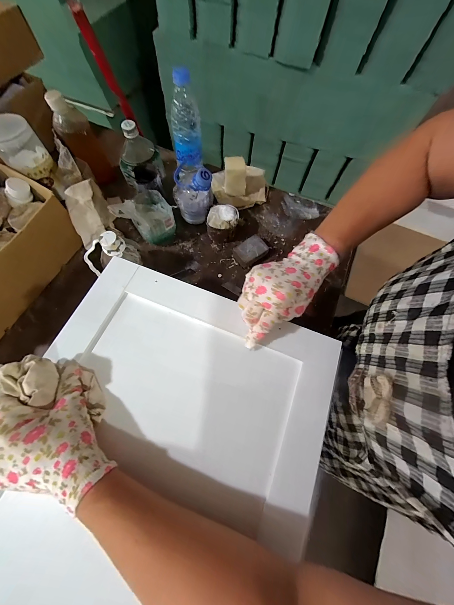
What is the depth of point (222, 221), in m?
0.470
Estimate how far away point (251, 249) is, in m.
0.483
